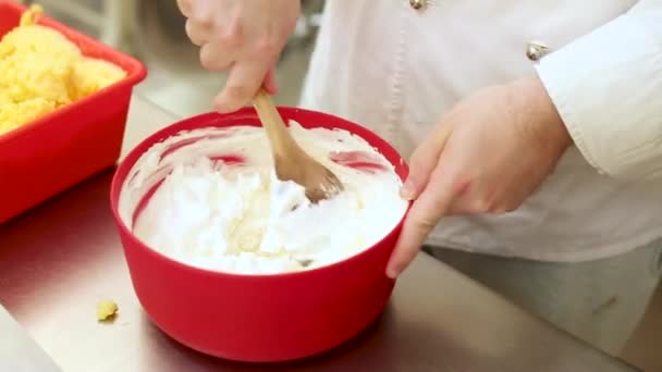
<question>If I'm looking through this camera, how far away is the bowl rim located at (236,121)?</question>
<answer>It's roughly 107 cm from the lens.</answer>
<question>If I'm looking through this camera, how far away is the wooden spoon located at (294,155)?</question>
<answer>It's roughly 102 cm from the lens.</answer>
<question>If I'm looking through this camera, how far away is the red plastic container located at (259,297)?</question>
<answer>It's roughly 89 cm from the lens.</answer>
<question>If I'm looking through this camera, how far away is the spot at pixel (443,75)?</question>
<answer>It's roughly 114 cm from the lens.</answer>
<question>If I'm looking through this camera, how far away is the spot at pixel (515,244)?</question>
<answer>It's roughly 120 cm from the lens.</answer>
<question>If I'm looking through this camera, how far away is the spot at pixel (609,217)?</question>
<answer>It's roughly 114 cm from the lens.</answer>
